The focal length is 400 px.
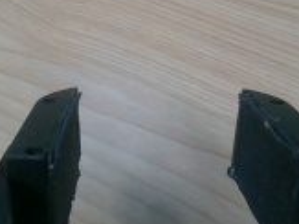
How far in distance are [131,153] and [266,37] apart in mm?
78

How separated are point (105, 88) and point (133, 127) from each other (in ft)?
0.066

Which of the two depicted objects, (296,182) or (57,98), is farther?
(57,98)

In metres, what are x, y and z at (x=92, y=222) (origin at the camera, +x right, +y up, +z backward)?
(-0.019, -0.036, -0.128)

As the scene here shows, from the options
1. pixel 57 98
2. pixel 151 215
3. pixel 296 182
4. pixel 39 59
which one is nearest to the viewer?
pixel 296 182

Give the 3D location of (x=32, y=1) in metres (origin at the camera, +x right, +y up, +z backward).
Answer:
(-0.054, 0.051, -0.178)

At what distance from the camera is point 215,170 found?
0.457ft

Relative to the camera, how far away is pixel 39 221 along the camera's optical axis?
74 mm

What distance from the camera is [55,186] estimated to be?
74mm

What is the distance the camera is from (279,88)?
158mm

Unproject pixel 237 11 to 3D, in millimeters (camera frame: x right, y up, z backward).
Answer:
(38, 44, -178)

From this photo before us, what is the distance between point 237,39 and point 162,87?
0.133ft

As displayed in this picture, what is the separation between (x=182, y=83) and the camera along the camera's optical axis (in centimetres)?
15.7

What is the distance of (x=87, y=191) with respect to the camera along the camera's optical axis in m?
0.133

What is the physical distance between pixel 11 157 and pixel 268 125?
5.3 centimetres

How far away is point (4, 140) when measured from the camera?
0.463 ft

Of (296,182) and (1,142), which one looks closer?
(296,182)

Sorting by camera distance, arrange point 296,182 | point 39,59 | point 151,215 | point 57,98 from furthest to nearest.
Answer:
point 39,59, point 151,215, point 57,98, point 296,182

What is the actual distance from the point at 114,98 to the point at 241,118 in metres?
0.062

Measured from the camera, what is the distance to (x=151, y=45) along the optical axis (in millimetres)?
167

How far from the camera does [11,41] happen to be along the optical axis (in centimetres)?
16.5

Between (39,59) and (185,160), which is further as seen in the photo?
(39,59)
